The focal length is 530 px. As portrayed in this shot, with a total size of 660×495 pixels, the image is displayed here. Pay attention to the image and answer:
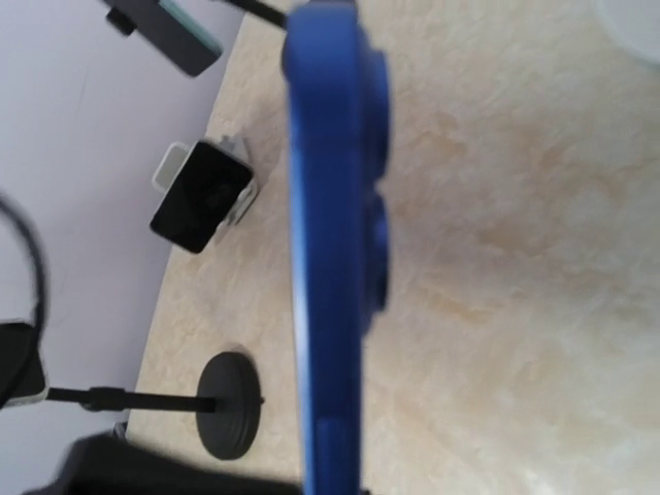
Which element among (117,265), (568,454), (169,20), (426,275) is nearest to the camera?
(568,454)

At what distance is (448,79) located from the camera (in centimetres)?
39.0

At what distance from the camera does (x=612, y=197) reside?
27.3 centimetres

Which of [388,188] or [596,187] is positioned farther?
[388,188]

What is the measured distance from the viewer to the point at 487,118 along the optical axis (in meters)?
0.354

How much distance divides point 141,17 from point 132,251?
0.423 m

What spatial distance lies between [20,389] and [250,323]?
0.781ft

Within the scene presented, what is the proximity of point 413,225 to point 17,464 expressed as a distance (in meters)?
0.727

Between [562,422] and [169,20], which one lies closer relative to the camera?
[562,422]

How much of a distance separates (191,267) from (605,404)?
1.772 ft

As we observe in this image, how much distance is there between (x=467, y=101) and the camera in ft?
1.216

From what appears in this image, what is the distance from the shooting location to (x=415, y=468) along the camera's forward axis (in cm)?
34.0

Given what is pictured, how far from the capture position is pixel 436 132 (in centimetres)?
39.0

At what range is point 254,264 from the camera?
55.6 centimetres

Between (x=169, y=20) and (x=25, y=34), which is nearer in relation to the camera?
(x=169, y=20)

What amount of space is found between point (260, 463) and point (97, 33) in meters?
0.587

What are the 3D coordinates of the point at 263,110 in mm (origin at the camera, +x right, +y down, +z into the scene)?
(-73, -163, 613)

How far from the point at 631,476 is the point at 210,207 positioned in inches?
18.70

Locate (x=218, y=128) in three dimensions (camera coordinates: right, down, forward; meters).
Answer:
(-0.147, -0.164, 0.706)

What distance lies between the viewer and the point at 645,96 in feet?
0.872

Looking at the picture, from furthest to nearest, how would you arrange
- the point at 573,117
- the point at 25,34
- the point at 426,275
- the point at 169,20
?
the point at 25,34 > the point at 169,20 > the point at 426,275 > the point at 573,117

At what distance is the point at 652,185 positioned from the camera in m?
0.256

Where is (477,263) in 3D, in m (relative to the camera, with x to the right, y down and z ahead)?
(0.100, 0.010, 0.338)
